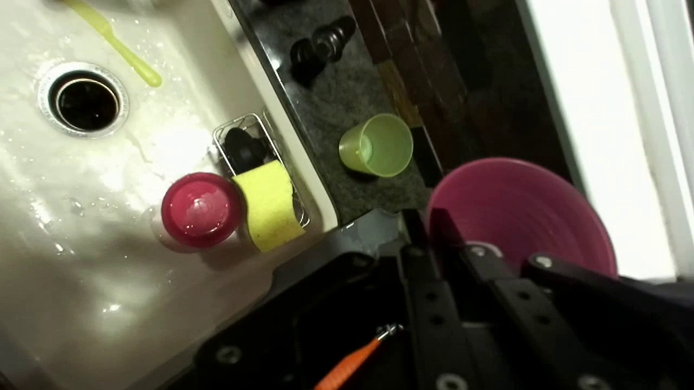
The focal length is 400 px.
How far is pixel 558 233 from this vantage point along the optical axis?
0.565ft

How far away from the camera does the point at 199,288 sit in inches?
24.82

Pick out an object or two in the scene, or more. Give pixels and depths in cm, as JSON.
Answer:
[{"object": "pink cup", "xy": [526, 210], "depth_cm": 17.9}, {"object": "yellow sponge", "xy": [270, 206], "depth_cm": 55.9}, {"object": "red-pink bowl", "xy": [200, 210], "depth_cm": 65.5}, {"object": "yellow-green cup", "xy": [379, 146], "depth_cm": 52.3}]

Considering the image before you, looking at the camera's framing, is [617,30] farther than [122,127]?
No

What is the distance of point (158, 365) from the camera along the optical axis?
1.605ft

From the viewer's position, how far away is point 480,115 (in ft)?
1.480

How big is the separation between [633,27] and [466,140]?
0.192 m

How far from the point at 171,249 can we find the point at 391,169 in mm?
396

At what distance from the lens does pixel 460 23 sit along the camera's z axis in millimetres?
408

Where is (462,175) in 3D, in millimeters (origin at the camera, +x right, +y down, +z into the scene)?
(49, -9, 175)

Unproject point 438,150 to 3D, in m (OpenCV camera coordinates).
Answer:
(0.122, -0.063, 0.547)

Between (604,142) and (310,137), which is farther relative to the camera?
(310,137)

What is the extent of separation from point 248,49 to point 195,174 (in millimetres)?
237

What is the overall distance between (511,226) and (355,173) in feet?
1.259

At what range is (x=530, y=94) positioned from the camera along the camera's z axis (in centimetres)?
38.0

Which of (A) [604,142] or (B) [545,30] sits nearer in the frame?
(B) [545,30]

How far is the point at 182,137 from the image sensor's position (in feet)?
2.153

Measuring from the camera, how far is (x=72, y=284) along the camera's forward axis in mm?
586
